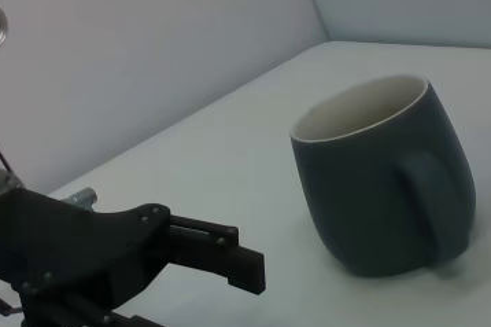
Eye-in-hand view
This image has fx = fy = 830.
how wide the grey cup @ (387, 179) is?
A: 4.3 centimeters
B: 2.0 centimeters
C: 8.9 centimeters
C: 8.9 centimeters
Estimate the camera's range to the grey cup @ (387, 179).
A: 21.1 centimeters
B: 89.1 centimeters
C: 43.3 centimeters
C: 43.3 centimeters
